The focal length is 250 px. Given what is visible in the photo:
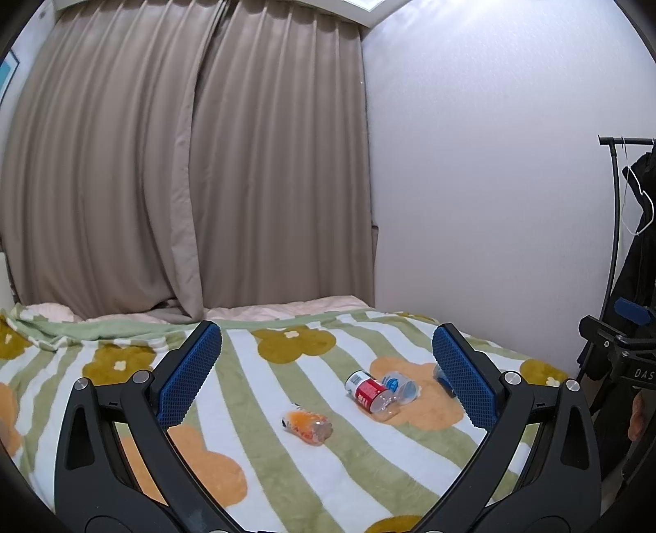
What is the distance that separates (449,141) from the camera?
89.0 centimetres

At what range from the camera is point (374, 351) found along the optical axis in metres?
0.680

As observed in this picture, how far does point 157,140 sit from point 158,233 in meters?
0.403

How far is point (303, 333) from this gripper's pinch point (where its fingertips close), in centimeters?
66.9

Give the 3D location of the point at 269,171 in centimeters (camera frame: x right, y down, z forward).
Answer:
(-28.1, -41.3, 111.4)

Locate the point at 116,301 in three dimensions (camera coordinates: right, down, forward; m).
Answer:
(-0.843, 0.162, 0.732)

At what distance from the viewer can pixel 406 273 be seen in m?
1.193

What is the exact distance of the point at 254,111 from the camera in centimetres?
106.3

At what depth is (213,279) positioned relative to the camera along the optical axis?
42.10 inches

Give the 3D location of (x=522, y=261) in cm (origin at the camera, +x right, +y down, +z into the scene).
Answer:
(65.7, 0.2, 69.7)

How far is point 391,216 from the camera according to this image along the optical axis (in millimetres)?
1238

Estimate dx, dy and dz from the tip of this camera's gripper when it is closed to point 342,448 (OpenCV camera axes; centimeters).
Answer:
(2.1, 28.1, 21.4)

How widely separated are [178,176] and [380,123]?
40.22 inches

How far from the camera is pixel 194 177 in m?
0.951

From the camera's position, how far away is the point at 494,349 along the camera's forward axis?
2.067ft

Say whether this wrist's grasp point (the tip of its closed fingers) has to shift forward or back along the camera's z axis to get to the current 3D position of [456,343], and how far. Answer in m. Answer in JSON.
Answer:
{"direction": "back", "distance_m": 0.038}

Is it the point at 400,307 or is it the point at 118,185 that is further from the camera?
the point at 400,307

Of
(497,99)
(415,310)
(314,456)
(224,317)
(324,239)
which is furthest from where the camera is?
(324,239)

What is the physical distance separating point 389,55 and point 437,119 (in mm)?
562

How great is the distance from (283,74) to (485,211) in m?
1.169

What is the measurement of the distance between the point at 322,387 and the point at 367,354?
17.7cm

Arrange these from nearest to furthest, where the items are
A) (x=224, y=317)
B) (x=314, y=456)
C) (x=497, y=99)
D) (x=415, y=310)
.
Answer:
(x=314, y=456) → (x=497, y=99) → (x=224, y=317) → (x=415, y=310)

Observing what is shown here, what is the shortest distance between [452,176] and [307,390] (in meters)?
0.918

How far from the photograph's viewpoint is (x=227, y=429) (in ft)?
1.218

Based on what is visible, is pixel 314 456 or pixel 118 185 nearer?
pixel 314 456

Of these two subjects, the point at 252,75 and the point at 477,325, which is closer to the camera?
the point at 477,325

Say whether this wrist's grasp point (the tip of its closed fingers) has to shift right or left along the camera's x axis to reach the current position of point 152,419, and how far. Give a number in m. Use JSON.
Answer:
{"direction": "left", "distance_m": 0.050}
